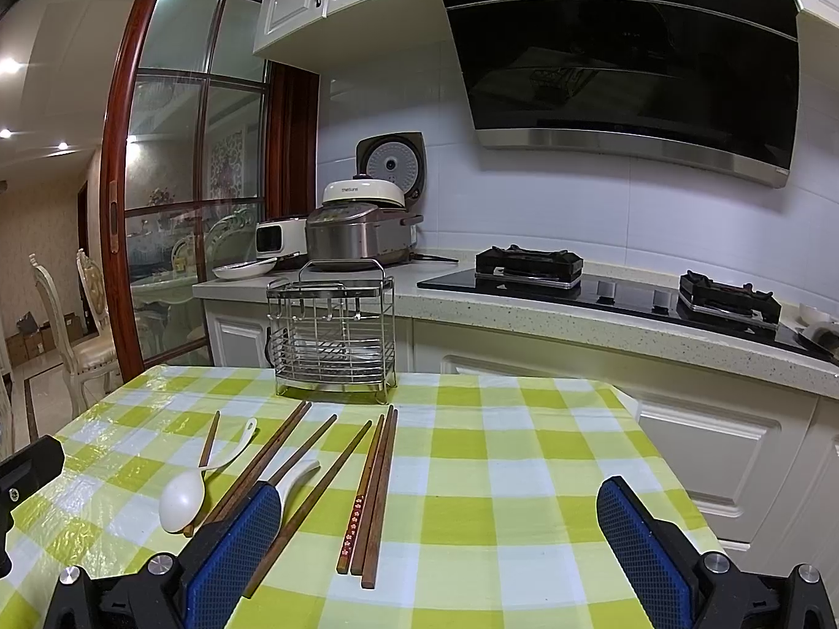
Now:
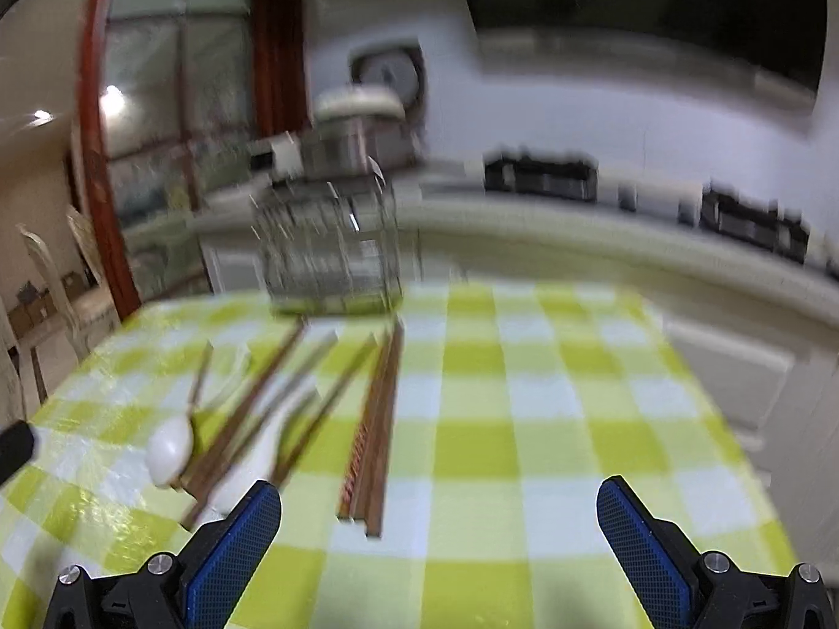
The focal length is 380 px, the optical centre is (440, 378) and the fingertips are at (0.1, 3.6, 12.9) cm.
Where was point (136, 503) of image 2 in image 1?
[145, 543]
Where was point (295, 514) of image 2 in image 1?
[298, 565]
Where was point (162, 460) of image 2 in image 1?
[174, 509]
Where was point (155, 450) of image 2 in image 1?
[167, 500]
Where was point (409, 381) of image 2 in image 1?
[401, 461]
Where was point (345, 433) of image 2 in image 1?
[344, 501]
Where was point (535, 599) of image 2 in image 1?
out of view
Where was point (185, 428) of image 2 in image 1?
[198, 484]
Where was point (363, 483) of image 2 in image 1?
[360, 541]
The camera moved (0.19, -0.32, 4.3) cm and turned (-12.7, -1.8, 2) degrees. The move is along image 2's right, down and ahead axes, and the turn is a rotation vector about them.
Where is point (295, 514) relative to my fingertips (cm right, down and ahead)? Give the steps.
Same point in image 1: (298, 565)
Lens distortion: too large to triangulate
Estimated depth ≈ 21.5 cm
Right of the camera ≈ -9.1 cm
Down from the camera ≈ 8.5 cm
Offset = (right, down, depth) − fingertips = (-9.1, 8.5, 21.5) − (0.1, 3.6, 12.9) = (-9.2, 4.9, 8.6) cm
Between the fingers? no
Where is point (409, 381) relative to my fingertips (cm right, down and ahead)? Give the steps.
Same point in image 1: (401, 461)
Lens distortion: small
Corrected for the turn = (401, 461) rotated by (12.7, 1.8, -2) degrees = (415, 376)
Parallax in x = 415 − 409 = 6 px, too small to triangulate
Estimated depth ≈ 32.6 cm
Right of the camera = (x − centre x) × depth / focal length = (409 − 440) × 32.6 / 380 = -2.7 cm
Down from the camera = (y − centre y) × depth / focal length = (381 − 378) × 32.6 / 380 = 0.3 cm
Offset = (right, down, depth) − fingertips = (-2.7, 0.3, 32.6) − (0.1, 3.6, 12.9) = (-2.8, -3.3, 19.7) cm
Between the fingers? no
